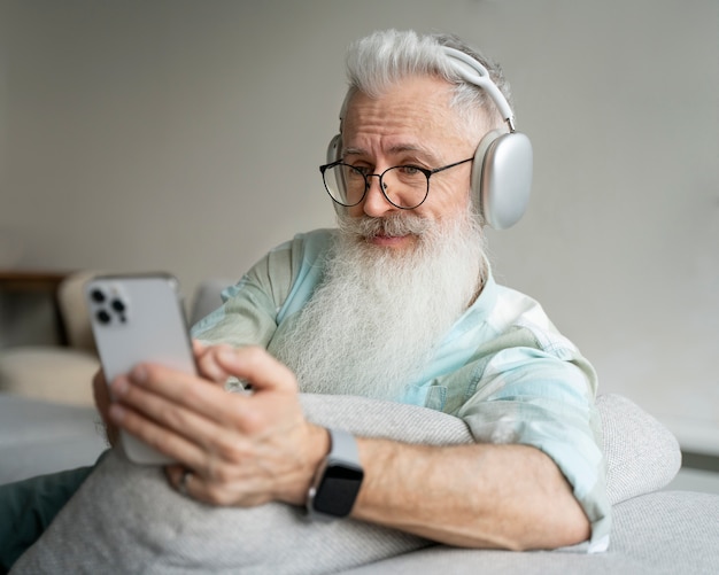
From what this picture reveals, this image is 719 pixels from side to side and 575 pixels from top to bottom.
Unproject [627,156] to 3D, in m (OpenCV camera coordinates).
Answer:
(0.89, -0.44, 2.58)

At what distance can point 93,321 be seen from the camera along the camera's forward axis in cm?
78

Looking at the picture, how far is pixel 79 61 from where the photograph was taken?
4.26 m

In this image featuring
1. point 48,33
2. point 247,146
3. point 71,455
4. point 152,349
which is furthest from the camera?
point 48,33

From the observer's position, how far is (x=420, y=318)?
56.2 inches

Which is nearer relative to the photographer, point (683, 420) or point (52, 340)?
point (683, 420)

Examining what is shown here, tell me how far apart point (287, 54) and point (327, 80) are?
269 millimetres

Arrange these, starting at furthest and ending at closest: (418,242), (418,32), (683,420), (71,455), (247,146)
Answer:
1. (247,146)
2. (418,32)
3. (683,420)
4. (71,455)
5. (418,242)

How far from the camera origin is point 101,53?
4176 millimetres

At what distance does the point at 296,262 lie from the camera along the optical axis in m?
1.61

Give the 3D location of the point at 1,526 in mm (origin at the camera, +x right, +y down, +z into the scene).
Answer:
(-547, 365, 1182)

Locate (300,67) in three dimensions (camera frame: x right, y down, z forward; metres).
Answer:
(-0.26, -0.98, 3.45)

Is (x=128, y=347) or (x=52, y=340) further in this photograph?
(x=52, y=340)

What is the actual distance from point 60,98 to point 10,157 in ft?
1.73

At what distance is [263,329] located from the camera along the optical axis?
1489 millimetres

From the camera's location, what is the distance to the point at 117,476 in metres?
0.85

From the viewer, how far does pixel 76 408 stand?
237 cm

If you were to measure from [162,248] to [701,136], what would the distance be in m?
2.63

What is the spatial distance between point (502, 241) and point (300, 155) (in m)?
1.10

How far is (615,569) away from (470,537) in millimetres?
192

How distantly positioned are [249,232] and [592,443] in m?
2.78

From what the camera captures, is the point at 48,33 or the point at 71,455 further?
the point at 48,33

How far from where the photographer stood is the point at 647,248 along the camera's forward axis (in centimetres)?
255
